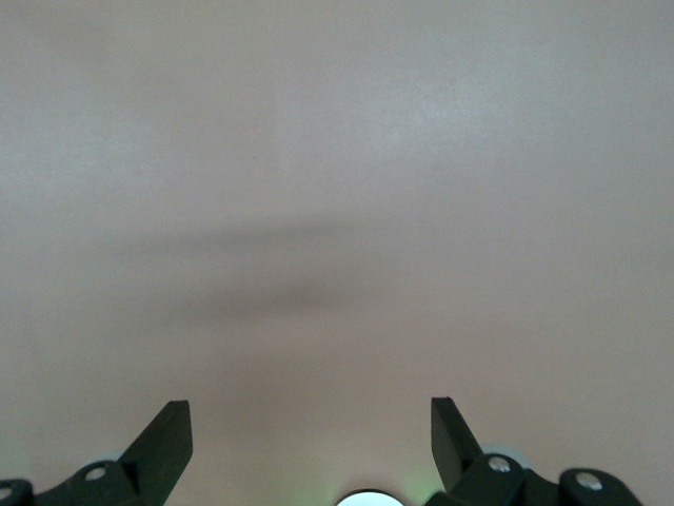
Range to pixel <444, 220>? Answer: Approx. 60.7 cm.
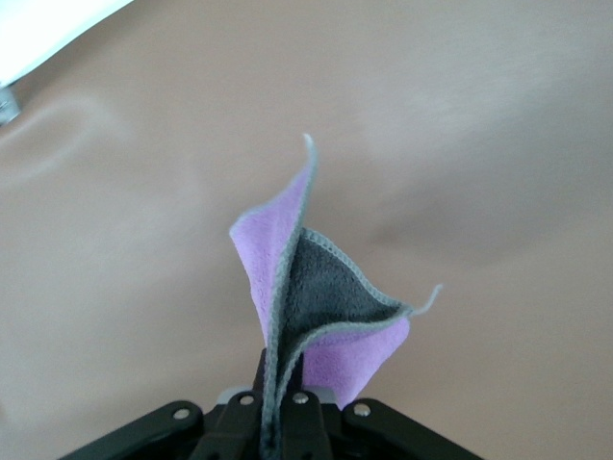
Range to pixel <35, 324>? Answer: Approx. 56.4 cm.
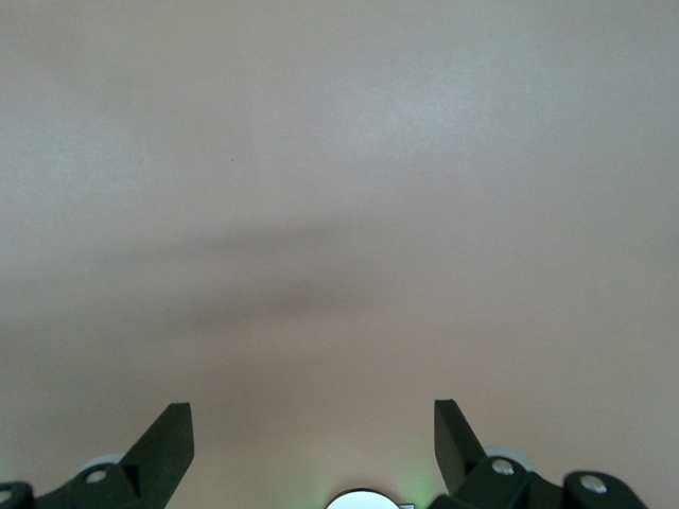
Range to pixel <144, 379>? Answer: Approx. 67.2 cm.
